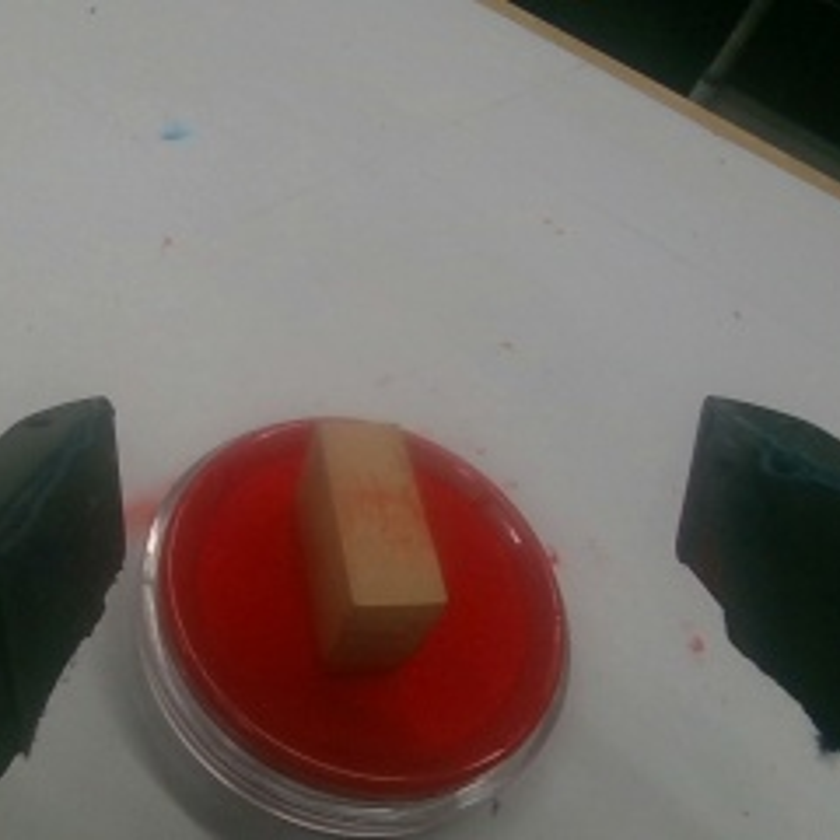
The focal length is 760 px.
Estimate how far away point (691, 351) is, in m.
0.25
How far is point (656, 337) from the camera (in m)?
0.25
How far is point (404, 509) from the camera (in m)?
0.12
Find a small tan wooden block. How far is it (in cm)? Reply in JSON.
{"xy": [376, 582], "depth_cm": 11.1}
